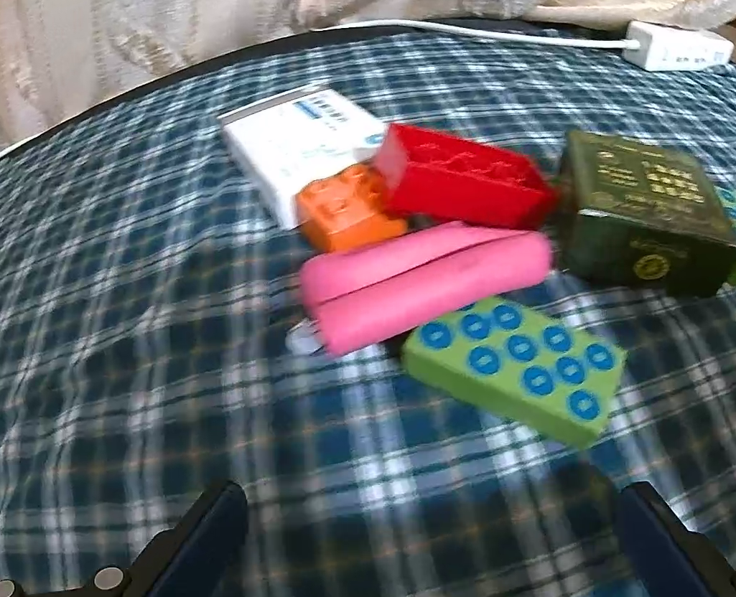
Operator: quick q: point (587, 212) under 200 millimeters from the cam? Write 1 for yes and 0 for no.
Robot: 1
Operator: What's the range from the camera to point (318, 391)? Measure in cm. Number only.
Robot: 13.1
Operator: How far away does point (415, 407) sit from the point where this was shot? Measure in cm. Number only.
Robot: 12.5
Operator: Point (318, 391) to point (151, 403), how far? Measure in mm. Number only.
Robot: 59
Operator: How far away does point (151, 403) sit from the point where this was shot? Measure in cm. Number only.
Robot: 13.4
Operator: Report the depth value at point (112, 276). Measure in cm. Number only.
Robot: 18.2
